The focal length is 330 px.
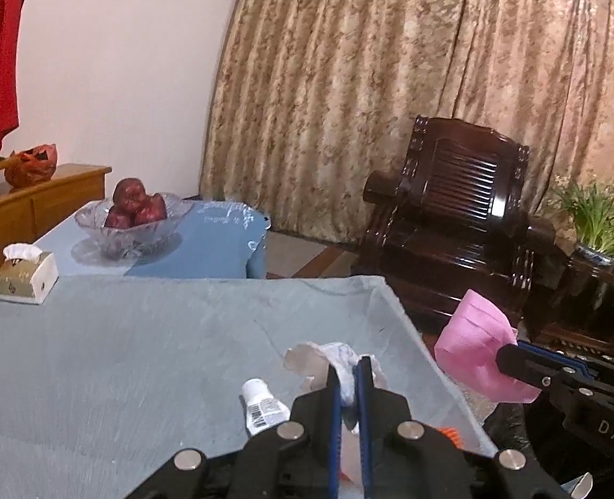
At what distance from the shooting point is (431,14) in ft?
5.303

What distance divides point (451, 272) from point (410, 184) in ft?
2.294

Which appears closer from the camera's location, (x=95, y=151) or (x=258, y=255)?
(x=258, y=255)

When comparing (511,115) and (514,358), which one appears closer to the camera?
(514,358)

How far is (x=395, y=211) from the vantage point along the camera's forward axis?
55.86 inches

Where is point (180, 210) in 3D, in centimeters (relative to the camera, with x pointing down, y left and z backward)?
(-9.3, 28.6, -69.9)

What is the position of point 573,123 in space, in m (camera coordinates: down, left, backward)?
(-0.849, -1.567, -1.407)

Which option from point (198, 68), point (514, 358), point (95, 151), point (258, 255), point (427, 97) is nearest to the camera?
point (514, 358)

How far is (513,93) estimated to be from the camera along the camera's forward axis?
5.179ft

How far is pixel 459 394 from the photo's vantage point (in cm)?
31.5

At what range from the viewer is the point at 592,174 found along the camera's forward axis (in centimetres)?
140.6

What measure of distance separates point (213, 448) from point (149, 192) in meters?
2.129

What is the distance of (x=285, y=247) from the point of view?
2.140 m

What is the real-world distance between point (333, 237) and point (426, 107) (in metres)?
1.104

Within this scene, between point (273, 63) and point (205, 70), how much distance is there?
20.96 inches

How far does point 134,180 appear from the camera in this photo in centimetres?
60.0

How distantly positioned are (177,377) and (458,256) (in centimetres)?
128.4

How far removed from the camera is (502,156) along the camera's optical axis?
1.593 metres

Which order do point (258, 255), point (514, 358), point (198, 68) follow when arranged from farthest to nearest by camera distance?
point (198, 68)
point (258, 255)
point (514, 358)

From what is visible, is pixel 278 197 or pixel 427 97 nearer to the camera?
pixel 427 97

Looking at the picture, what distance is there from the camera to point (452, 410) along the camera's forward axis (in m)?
0.298

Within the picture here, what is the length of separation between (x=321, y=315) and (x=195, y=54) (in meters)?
2.328

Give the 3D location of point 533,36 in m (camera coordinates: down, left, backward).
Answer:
(-1.446, -1.355, -1.390)
